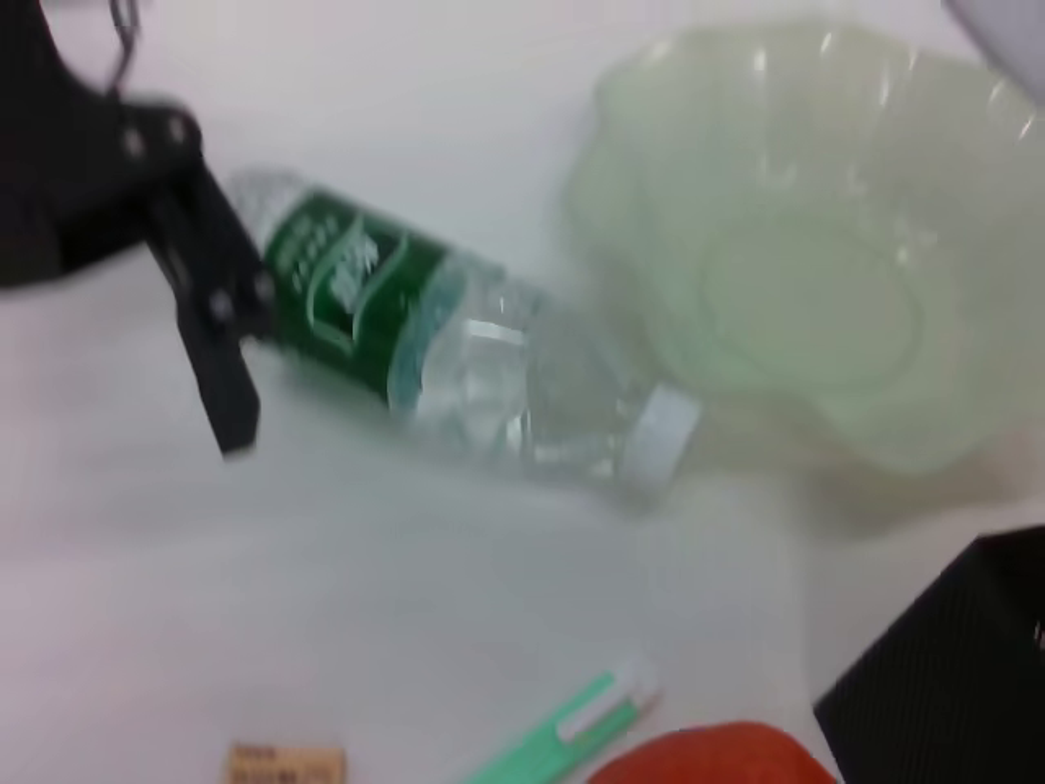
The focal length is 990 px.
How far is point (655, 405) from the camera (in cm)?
32.0
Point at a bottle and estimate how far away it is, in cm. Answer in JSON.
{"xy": [469, 351], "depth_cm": 32.1}
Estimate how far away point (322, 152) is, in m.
0.435
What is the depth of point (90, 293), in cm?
37.8
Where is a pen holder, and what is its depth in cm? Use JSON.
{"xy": [941, 703], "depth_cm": 24.5}
